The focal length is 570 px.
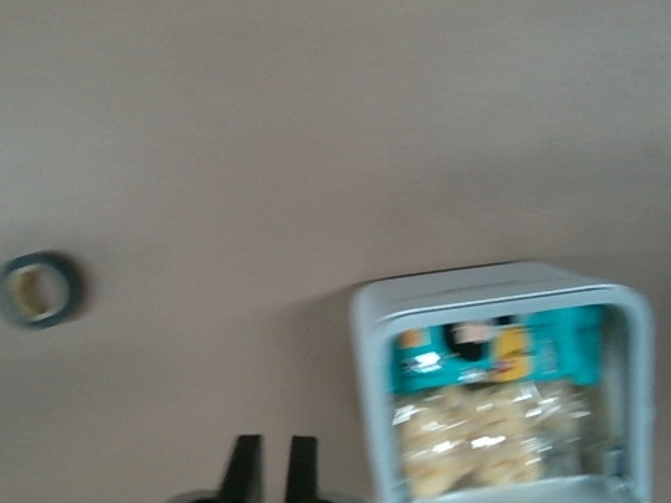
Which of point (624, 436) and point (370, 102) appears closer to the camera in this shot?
point (624, 436)

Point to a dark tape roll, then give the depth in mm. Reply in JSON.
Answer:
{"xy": [38, 290], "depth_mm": 398}

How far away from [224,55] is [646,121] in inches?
11.56

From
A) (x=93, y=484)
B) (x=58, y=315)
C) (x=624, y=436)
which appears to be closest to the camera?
(x=624, y=436)

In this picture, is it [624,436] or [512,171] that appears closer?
[624,436]

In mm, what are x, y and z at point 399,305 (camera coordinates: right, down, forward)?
(35, 30, 314)

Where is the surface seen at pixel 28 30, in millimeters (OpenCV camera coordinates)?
(-202, -146, 372)

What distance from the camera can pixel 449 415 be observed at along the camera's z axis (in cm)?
30.9

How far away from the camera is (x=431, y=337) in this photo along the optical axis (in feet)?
1.019

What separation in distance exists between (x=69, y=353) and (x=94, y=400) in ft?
0.131

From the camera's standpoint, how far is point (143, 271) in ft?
1.315

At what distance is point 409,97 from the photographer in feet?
1.296

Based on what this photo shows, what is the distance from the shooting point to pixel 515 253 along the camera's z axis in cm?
41.5

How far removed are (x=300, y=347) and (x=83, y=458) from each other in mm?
188

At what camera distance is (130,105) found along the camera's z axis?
38.4cm

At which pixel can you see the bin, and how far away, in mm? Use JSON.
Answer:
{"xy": [371, 362], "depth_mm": 299}

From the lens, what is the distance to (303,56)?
38.7cm

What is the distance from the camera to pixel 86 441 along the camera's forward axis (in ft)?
1.367

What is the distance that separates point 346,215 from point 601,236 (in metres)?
0.184
